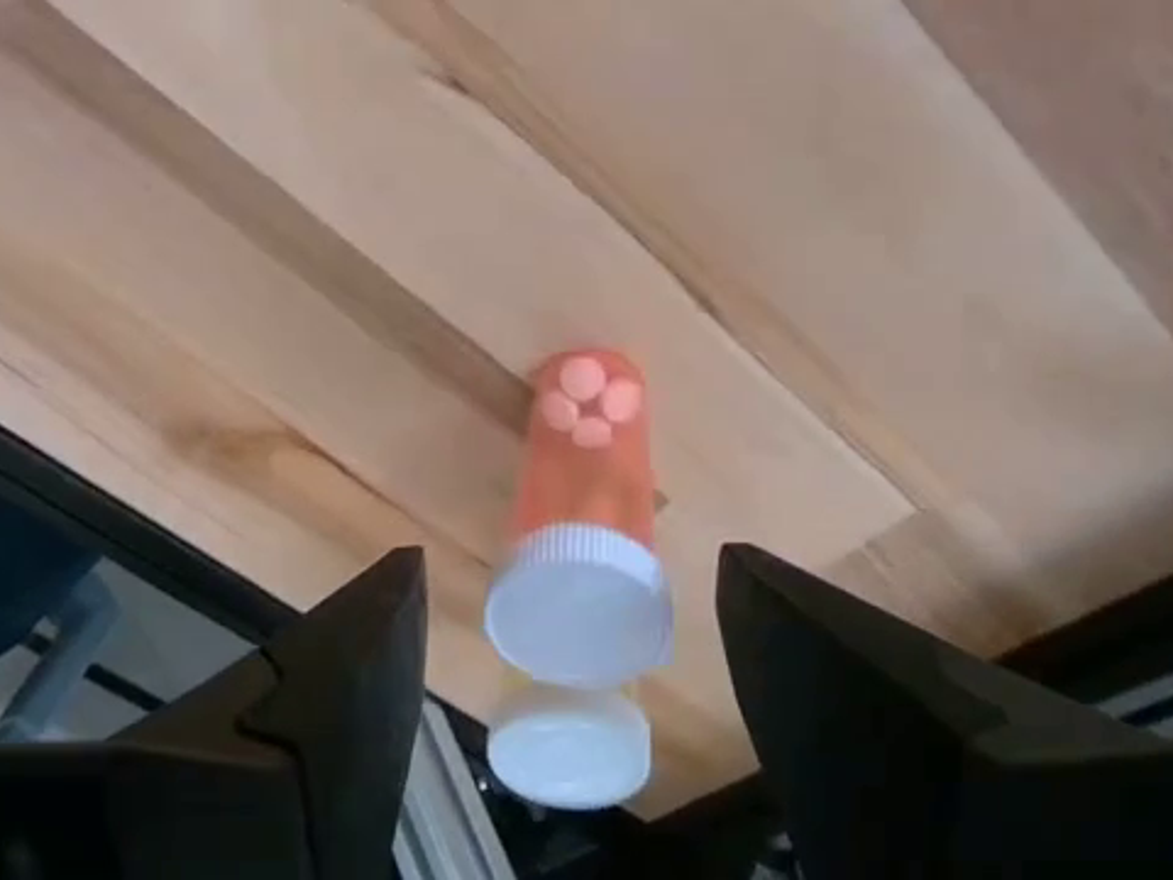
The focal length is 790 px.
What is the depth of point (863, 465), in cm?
16.0
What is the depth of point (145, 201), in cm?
14.7
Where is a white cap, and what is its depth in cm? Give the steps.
Position in the image: (568, 734)
Opposite edges: (487, 746), (648, 746)
Apparent size = 648 - 487 = 161 px
True size: about 2.5 cm
Distance = focal length * true size / apparent size = 790 * 2.5 / 161 = 12.3 cm
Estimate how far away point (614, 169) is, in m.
0.132
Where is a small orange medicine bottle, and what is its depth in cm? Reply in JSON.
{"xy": [577, 614], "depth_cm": 11.0}
